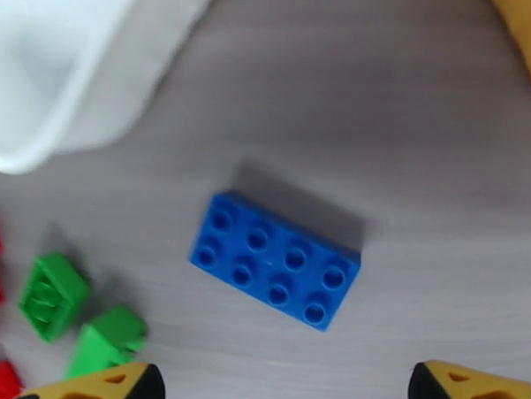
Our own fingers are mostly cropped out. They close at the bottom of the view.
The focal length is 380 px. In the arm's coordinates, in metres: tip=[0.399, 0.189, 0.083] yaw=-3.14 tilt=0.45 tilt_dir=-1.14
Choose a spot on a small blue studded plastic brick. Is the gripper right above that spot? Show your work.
Small blue studded plastic brick: pixel (299, 272)
Where the gripper would land: (324, 319)
Gap right in the image: about -0.010 m
Gap up in the image: about 0.018 m
Image right, in the arm's axes = (cos(yaw), sin(yaw)) = (cos(-3.14), sin(-3.14)) = (-1.000, -0.002)
Image up, in the arm's axes = (-sin(yaw), cos(yaw)) = (0.002, -1.000)
Move = gap right * image right + gap up * image up = -0.010 * (-1.000, -0.002) + 0.018 * (0.002, -1.000) = (0.010, -0.018) m
Goal = tip + move = (0.399, 0.189) + (0.010, -0.018) = (0.409, 0.171) m
Distance to move = sqrt(0.010^2 + (-0.018)^2) = 0.021 m
Lined up (within 0.02 m)? 0.021 >= 0.02, so no
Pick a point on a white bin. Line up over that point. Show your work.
White bin: pixel (68, 22)
Where the gripper would land: (324, 319)
Gap right in the image: about -0.147 m
Gap up in the image: about 0.148 m
Image right, in the arm's axes = (cos(yaw), sin(yaw)) = (cos(-3.14), sin(-3.14)) = (-1.000, -0.002)
Image up, in the arm's axes = (-sin(yaw), cos(yaw)) = (0.002, -1.000)
Move = gap right * image right + gap up * image up = -0.147 * (-1.000, -0.002) + 0.148 * (0.002, -1.000) = (0.147, -0.148) m
Goal = tip + move = (0.399, 0.189) + (0.147, -0.148) = (0.546, 0.041) m
Distance to move = sqrt(0.147^2 + (-0.148)^2) = 0.209 m
Lined up already (within 0.02 m)? 0.209 >= 0.02, so no
